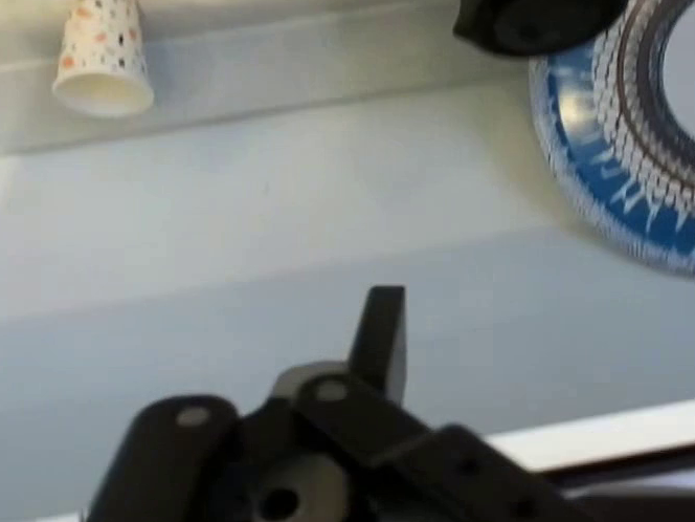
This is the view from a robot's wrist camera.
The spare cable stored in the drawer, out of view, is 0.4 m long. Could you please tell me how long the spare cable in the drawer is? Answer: The spare cable in the drawer is 0.4 m long.
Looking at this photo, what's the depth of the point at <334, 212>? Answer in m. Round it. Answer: 0.84 metres
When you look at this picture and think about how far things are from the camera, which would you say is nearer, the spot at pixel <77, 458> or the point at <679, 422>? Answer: The point at <679, 422>
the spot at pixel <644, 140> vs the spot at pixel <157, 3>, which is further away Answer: The spot at pixel <157, 3>
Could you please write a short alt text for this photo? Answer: A black gripper reaches over a pale surface with a speckled cup and a round, blue-patterned item near the edges.
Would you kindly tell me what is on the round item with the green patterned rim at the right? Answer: Its patterned rim is blue, not green; nothing is clearly visible on it.
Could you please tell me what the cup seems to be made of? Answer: The cup seems to be made of paper.
